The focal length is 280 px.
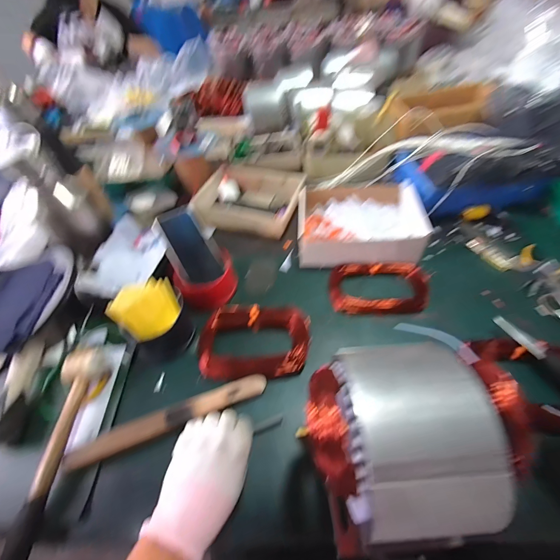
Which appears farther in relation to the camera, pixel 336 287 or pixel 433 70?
pixel 433 70

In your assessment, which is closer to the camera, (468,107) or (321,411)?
(321,411)

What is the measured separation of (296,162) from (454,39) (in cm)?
109.3

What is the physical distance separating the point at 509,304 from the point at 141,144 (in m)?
0.949

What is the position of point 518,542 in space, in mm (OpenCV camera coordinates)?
(281, 310, 328)

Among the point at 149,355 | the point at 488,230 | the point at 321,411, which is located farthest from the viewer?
the point at 488,230

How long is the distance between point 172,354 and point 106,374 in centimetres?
10.5

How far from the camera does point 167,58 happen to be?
4.210ft

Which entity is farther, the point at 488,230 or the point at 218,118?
the point at 218,118

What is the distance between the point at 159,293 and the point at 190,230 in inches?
5.56

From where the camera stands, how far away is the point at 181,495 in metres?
0.286

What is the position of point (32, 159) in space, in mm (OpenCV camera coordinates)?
(-446, -216, 500)

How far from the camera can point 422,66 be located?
1.190m

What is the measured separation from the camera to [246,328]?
492mm

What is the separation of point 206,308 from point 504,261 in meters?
0.584

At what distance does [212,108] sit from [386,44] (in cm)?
77.8

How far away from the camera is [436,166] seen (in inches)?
24.86

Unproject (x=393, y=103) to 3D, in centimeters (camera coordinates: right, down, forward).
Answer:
(31.0, -48.2, 75.9)

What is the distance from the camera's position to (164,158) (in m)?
0.771

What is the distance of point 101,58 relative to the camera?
138.5cm

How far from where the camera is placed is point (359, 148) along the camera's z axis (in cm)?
72.8

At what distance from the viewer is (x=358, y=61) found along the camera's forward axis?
32.01 inches

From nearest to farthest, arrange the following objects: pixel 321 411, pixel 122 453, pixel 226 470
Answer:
pixel 321 411 → pixel 226 470 → pixel 122 453
